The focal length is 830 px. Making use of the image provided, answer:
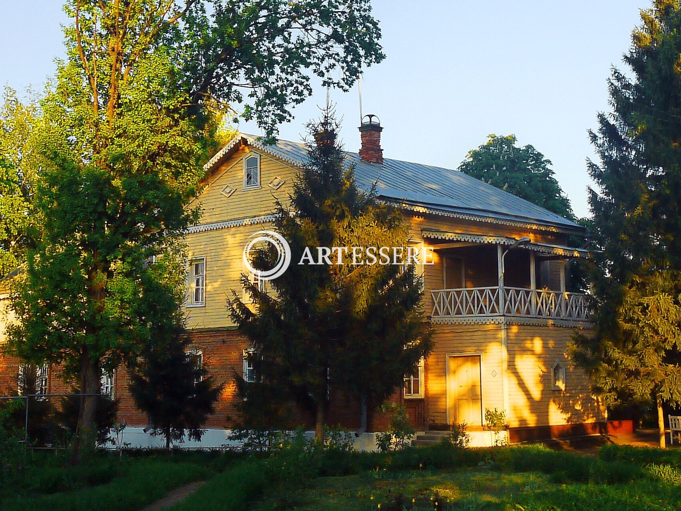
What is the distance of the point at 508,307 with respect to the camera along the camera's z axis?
73.7 feet

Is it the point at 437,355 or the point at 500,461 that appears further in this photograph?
the point at 437,355

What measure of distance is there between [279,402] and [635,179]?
34.4ft

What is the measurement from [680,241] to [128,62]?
13.9 metres

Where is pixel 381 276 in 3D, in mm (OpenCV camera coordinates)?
(918, 466, 18409)

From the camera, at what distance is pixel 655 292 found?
19.7 m

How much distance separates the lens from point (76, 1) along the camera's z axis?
60.2ft

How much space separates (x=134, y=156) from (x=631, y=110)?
12.7 m

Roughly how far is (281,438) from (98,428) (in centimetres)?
736

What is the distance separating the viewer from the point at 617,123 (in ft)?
72.6

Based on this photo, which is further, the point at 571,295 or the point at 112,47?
the point at 571,295

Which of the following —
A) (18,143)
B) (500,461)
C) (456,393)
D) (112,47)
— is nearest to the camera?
(500,461)

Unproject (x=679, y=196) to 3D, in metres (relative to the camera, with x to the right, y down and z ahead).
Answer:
(8.37, -1.46, 20.38)

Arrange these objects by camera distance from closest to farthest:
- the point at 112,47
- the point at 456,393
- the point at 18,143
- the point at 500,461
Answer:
the point at 500,461, the point at 112,47, the point at 456,393, the point at 18,143

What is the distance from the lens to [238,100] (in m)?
20.1

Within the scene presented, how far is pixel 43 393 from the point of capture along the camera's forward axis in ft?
97.3

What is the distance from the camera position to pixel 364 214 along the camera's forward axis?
18.7 metres

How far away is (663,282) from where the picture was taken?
19831 millimetres

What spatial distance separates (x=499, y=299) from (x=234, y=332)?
7.84 metres

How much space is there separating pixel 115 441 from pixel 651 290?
47.2 feet

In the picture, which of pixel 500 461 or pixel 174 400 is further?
pixel 174 400

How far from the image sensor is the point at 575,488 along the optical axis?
1060 cm

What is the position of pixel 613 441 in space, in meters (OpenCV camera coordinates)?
(7.59, 5.16, 22.96)
